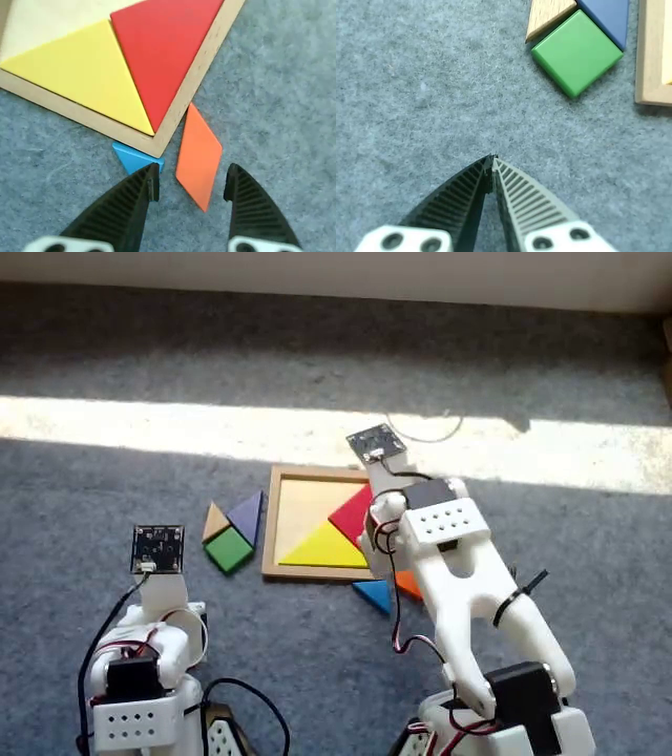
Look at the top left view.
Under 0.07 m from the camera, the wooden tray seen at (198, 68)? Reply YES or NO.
NO
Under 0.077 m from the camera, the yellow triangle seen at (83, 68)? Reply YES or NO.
NO
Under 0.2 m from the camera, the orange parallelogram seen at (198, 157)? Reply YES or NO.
YES
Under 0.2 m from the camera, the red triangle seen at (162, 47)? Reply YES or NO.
YES
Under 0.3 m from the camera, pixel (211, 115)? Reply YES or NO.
YES
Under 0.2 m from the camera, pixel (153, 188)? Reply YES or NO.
YES
